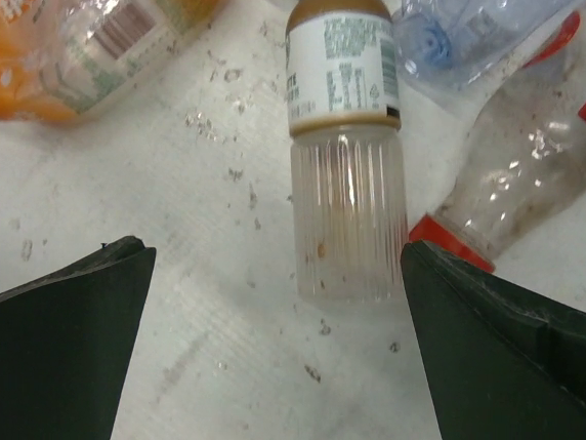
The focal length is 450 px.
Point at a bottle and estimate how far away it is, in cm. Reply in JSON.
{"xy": [343, 93], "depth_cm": 19.0}
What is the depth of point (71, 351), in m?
0.094
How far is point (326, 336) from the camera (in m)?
0.235
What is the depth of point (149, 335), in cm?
24.3
